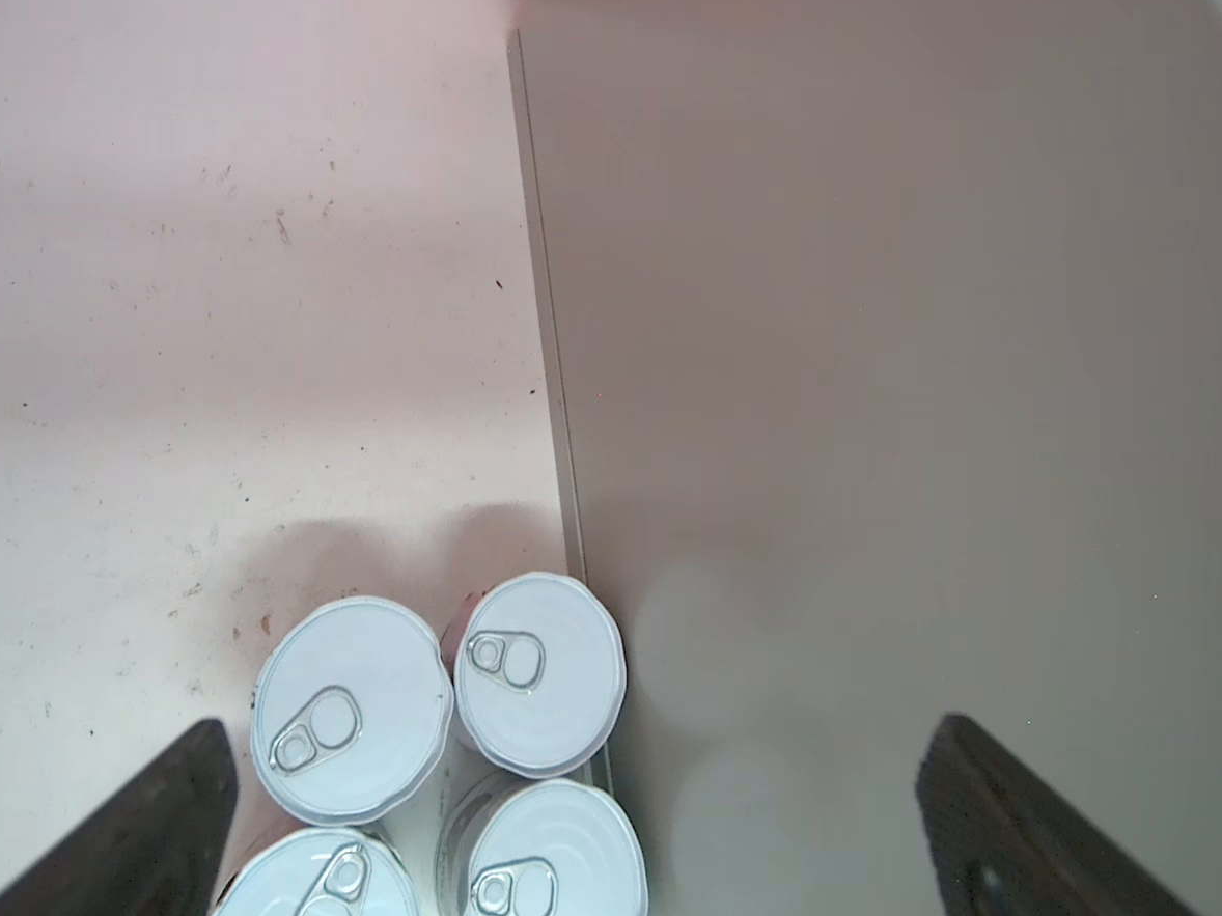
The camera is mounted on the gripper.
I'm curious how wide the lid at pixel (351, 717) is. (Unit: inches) ~2.9 inches
